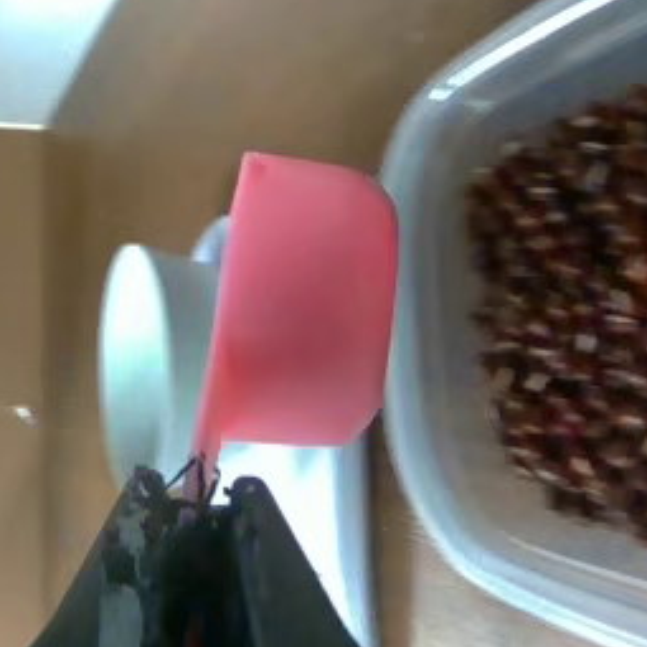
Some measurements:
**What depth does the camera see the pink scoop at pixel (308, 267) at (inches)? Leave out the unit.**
4.4

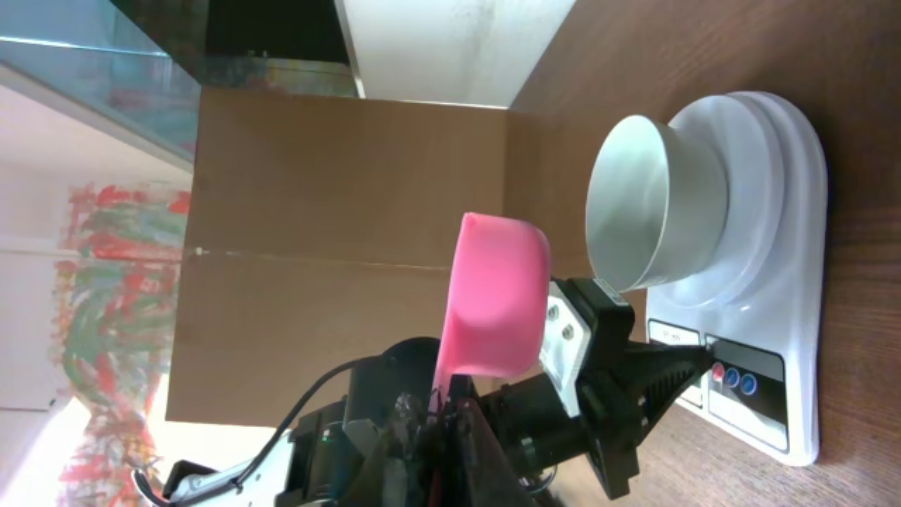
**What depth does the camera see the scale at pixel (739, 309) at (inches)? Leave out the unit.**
11.0

